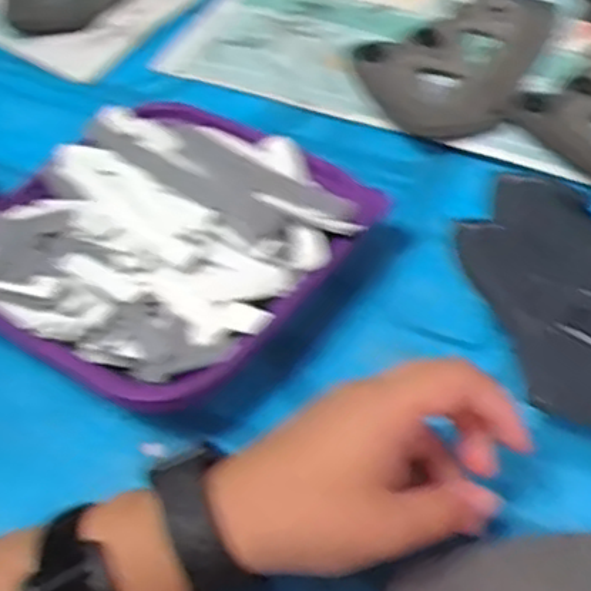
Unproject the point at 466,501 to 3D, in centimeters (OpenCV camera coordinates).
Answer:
(6.8, 8.2, 36.8)

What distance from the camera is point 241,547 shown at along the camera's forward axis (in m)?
0.339

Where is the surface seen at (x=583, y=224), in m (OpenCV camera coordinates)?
(0.140, -0.035, 0.448)

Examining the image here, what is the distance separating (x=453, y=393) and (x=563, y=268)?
11.3 cm

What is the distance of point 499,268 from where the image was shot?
439mm

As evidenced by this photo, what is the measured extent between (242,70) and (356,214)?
0.673 feet

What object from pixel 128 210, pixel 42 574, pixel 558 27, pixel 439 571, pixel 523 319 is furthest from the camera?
pixel 558 27

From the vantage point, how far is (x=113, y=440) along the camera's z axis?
447 millimetres

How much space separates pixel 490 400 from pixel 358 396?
52mm

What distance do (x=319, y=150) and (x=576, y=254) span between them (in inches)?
7.62

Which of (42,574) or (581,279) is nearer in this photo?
(42,574)

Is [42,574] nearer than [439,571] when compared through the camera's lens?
Yes

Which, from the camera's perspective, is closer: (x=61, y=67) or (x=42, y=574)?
(x=42, y=574)

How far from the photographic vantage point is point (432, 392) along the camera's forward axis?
13.80 inches

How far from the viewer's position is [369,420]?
0.347m

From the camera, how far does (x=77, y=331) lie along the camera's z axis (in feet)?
1.481

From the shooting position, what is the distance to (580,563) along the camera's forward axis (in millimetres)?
377

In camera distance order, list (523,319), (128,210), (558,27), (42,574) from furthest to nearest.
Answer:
(558,27)
(128,210)
(523,319)
(42,574)

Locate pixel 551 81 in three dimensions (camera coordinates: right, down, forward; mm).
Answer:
(166, -138, 593)

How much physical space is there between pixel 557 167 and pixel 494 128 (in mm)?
49

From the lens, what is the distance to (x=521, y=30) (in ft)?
2.129

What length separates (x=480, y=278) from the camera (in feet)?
1.448

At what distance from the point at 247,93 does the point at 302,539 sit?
36.5 cm
